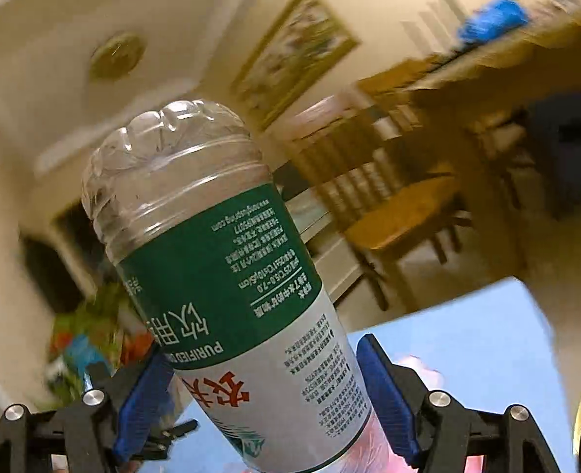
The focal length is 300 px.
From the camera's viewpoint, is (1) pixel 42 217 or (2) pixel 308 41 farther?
(1) pixel 42 217

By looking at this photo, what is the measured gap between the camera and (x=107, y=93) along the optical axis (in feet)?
8.80

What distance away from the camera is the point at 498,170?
0.64 m

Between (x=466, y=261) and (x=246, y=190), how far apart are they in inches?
53.06

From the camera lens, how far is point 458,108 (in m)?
0.59

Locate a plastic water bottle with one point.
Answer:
(232, 298)

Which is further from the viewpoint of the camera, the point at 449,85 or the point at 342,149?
the point at 342,149

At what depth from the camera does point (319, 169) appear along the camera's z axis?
1130mm

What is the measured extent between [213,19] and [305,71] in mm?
1272

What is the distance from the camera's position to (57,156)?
9.212 ft

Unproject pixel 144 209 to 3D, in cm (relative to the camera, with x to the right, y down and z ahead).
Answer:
(-3.9, -0.8, 7.4)

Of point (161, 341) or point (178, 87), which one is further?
point (178, 87)

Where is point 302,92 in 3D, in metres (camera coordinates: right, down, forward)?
(0.145, -1.430, 2.766)

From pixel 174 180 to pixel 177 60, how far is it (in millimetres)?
3755

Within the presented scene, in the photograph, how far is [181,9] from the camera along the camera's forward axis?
2245 mm

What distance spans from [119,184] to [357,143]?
3.879 ft

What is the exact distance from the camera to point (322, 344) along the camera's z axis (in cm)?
9.1

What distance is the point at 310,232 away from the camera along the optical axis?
1512mm
